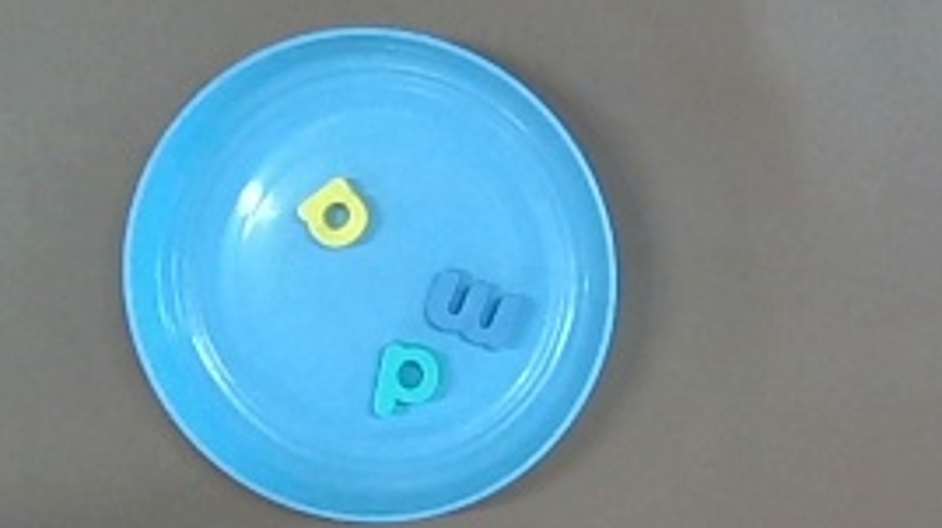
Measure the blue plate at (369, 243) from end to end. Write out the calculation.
Physical size ≈ 19.8 cm
Edges: (369, 29), (369, 519)
Size in the image = 519 - 29 = 490 px
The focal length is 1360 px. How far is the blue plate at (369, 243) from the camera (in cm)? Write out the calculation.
Depth = focal length * physical size / size in the image = 1360 * 19.8 / 490 = 55.0 cm
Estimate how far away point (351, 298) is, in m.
0.56
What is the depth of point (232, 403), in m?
0.56
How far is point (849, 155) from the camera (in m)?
0.56
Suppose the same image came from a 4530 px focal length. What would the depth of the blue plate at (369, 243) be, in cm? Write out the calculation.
Depth = focal length * physical size / size in the image = 4530 * 19.8 / 490 = 183.0 cm
